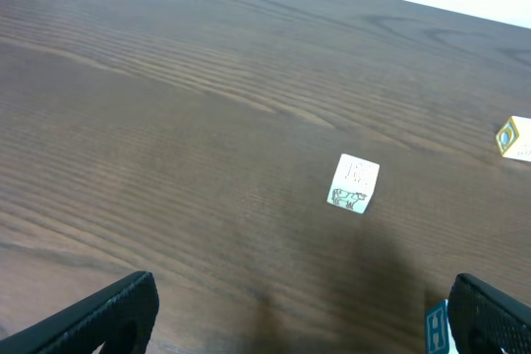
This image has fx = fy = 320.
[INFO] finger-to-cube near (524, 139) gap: 289 millimetres
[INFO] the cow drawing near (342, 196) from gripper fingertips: 150 millimetres
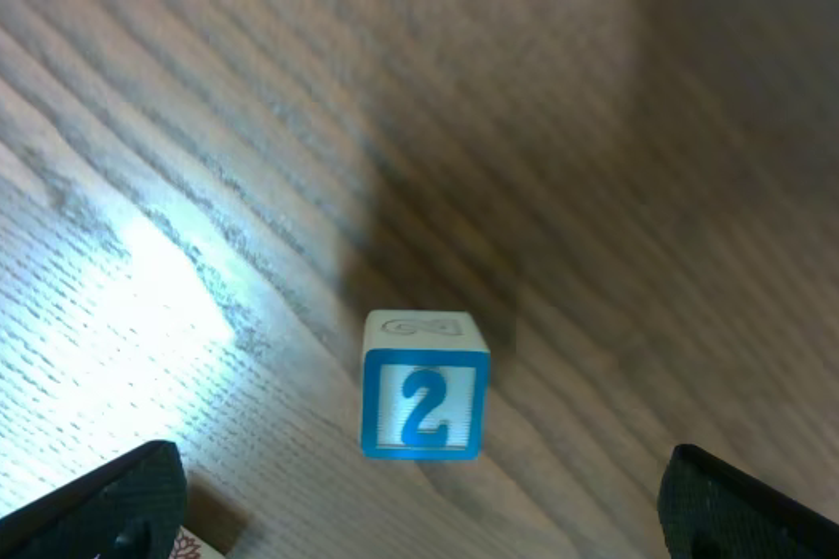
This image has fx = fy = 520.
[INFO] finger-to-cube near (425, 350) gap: 33 millimetres
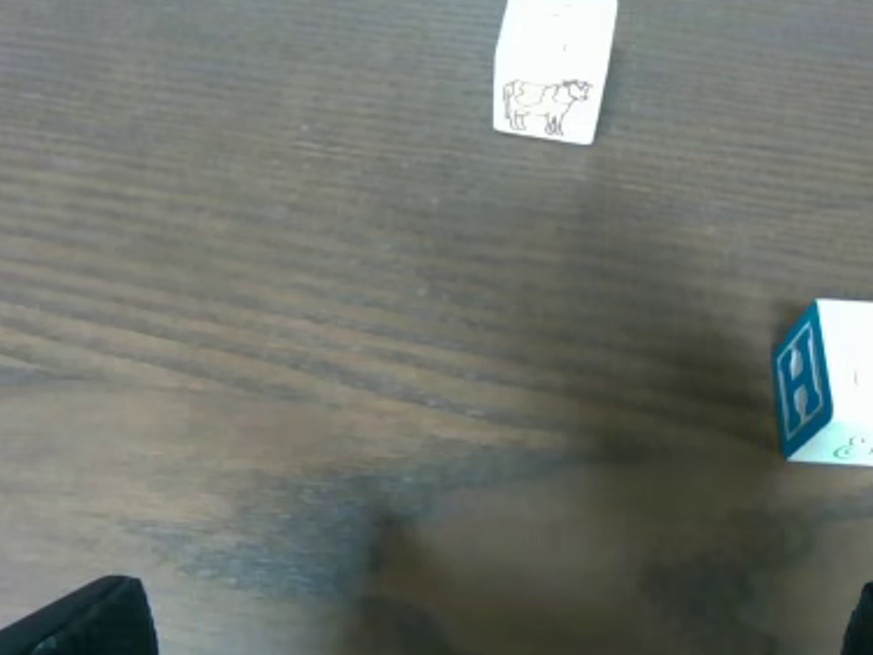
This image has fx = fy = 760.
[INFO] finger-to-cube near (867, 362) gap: 113 millimetres
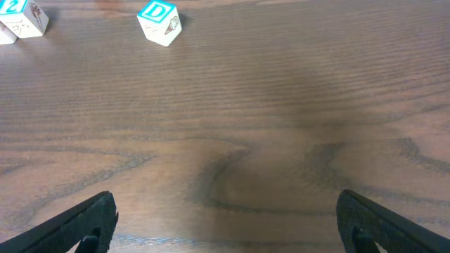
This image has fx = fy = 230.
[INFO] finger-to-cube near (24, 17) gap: 301 millimetres
